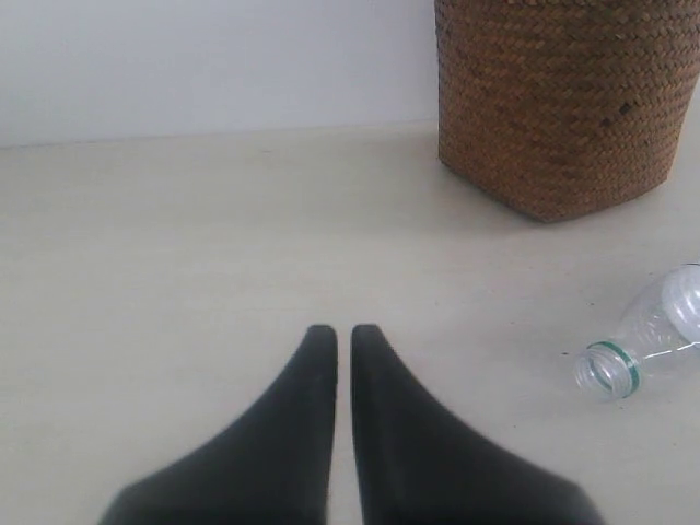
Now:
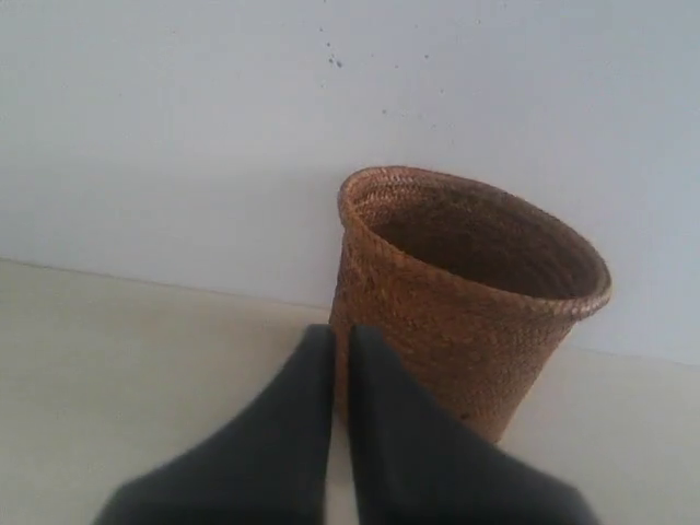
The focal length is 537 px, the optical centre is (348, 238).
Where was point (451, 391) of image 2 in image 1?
[597, 81]
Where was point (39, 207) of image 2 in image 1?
[126, 66]
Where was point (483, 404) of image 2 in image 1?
[641, 94]
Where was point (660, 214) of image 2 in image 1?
out of view
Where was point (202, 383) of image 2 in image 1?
[321, 188]
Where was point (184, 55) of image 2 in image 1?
out of view
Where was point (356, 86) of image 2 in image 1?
out of view
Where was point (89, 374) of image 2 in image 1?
[210, 198]
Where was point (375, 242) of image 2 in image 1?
out of view
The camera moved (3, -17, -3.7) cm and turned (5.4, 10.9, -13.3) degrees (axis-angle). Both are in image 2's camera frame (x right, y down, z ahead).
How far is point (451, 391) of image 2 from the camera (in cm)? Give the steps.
Same point in image 1: (597, 81)
Lens distortion: small
Without the rotation = (597, 81) rotated by (-5.4, -10.9, 13.3) degrees = (500, 188)
Shift in y = 188 - 391 = -203 px
Pixels from centre = 188 - 238 = -50 px
Depth = (focal length * move down - pixels from centre * move ahead) / shift = (537 * (-17) - (-50) * (-3.7)) / (-203) = (-9129 - 185) / (-203) = -9314 / (-203) = 45.9 cm
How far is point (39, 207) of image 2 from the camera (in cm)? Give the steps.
Same point in image 1: (126, 66)
Lens distortion: small
Without the rotation = (126, 66) rotated by (-5.4, -10.9, 13.3) degrees = (50, 45)
Shift in y = 45 - 207 = -162 px
Pixels from centre = 45 - 238 = -193 px
Depth = (focal length * move down - pixels from centre * move ahead) / shift = (537 * (-17) - (-193) * (-3.7)) / (-162) = (-9129 - 714.1) / (-162) = -9843.1 / (-162) = 60.8 cm
